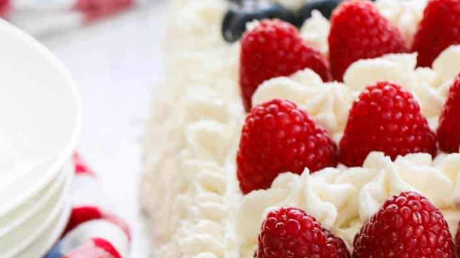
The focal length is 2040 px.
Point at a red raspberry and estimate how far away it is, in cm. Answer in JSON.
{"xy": [405, 251], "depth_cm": 39.4}
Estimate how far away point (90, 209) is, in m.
0.46
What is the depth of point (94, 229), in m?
0.45
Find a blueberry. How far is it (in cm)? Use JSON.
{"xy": [250, 14], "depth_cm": 48.5}
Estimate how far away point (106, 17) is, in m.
0.59
